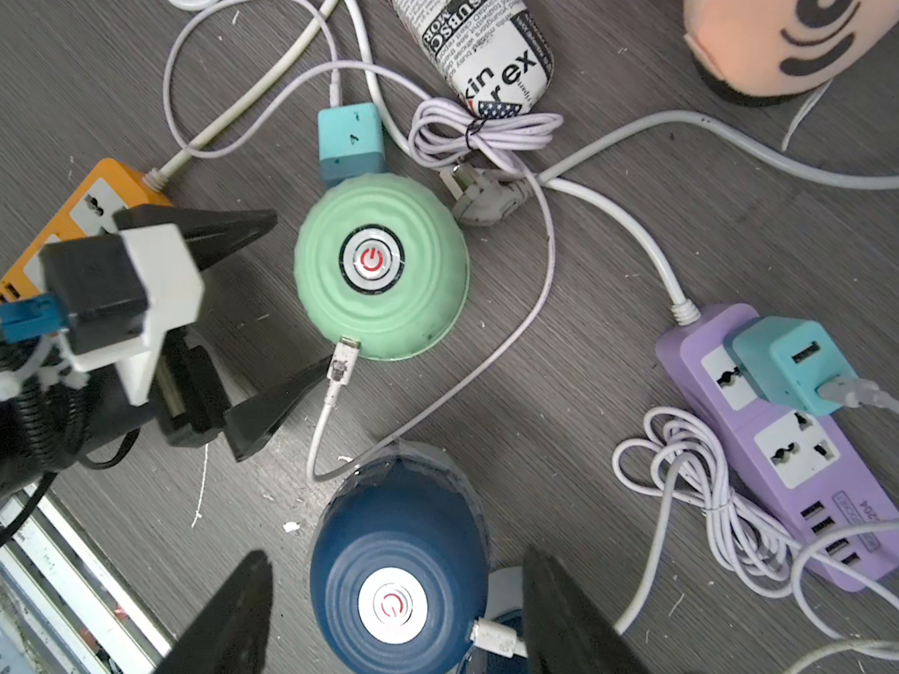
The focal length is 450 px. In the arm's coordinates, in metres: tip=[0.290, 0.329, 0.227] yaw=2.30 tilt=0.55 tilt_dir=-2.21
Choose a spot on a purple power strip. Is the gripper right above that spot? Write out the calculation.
Purple power strip: at (786, 438)
Where the gripper would land: (445, 422)
Error right in the picture ≈ 0.192 m
Error up in the picture ≈ 0.000 m
Picture right, in the arm's axes = (cos(yaw), sin(yaw)) = (cos(2.30), sin(2.30)) = (-0.666, 0.746)
Picture up, in the arm's axes = (-sin(yaw), cos(yaw)) = (-0.746, -0.666)
Move = error right × picture right + error up × picture up = 0.192 × (-0.666, 0.746) + 0.000 × (-0.746, -0.666) = (-0.128, 0.143) m
Target = tip + move = (0.290, 0.329) + (-0.128, 0.143) = (0.162, 0.472) m
Length of the move = √((-0.128)² + 0.143²) = 0.192 m
Lined up (within 0.02 m)? 0.192 ≥ 0.02, so no
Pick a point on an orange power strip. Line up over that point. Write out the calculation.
Orange power strip: at (92, 202)
Where the gripper would land: (445, 422)
Error right in the picture ≈ -0.238 m
Error up in the picture ≈ 0.137 m
Picture right, in the arm's axes = (cos(yaw), sin(yaw)) = (cos(2.30), sin(2.30)) = (-0.666, 0.746)
Picture up, in the arm's axes = (-sin(yaw), cos(yaw)) = (-0.746, -0.666)
Move = error right × picture right + error up × picture up = -0.238 × (-0.666, 0.746) + 0.137 × (-0.746, -0.666) = (0.056, -0.269) m
Target = tip + move = (0.290, 0.329) + (0.056, -0.269) = (0.346, 0.060) m
Length of the move = √(0.056² + (-0.269)²) = 0.275 m
Lined up to begin with (within 0.02 m)? 0.275 ≥ 0.02, so no
